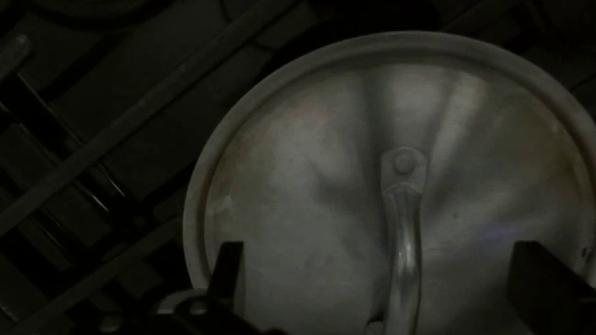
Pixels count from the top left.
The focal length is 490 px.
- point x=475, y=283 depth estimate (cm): 21.3
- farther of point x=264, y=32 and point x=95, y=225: point x=95, y=225
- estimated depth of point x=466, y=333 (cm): 21.3
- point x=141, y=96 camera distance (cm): 21.2
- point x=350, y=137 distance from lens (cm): 20.5
